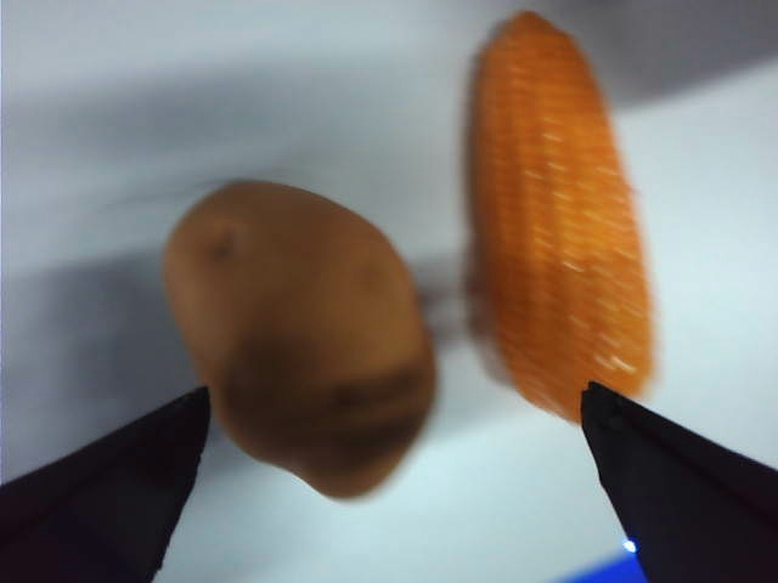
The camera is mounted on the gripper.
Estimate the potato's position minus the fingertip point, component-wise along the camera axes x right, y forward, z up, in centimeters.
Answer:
(-2.5, 1.4, 1.6)
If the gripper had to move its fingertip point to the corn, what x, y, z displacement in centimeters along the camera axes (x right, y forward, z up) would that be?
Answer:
(5.3, 4.6, 4.3)
